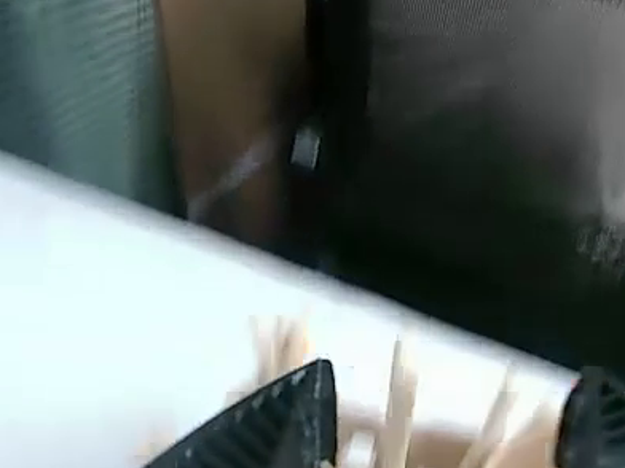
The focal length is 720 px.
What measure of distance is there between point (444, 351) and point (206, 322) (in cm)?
15.9

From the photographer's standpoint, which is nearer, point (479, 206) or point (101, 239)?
point (101, 239)

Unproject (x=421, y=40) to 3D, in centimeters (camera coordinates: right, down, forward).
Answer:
(10.0, -17.6, 65.8)

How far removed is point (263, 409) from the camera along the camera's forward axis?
115 mm

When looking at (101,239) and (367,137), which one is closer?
(101,239)

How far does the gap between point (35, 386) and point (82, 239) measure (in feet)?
0.452

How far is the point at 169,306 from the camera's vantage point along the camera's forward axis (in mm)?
482

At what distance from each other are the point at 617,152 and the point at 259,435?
2.012ft

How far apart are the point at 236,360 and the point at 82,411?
93 mm

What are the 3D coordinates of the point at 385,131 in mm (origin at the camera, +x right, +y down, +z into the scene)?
(74, -104, 731)

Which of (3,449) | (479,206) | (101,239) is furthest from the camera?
(479,206)

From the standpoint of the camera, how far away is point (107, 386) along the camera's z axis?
423 millimetres

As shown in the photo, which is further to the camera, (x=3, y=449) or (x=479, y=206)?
(x=479, y=206)

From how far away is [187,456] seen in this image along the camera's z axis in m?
0.103

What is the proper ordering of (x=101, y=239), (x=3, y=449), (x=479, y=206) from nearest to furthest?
(x=3, y=449), (x=101, y=239), (x=479, y=206)

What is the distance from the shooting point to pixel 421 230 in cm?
77.4

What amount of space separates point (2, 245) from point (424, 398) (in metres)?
0.304

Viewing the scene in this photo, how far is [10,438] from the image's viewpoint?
1.265ft

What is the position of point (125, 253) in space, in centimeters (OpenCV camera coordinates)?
(-13.2, 1.4, 52.0)

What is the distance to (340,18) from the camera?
679 mm

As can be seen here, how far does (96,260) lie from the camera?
0.511m

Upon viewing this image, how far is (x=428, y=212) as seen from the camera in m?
0.761

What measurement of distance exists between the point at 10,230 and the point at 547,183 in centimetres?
47.0
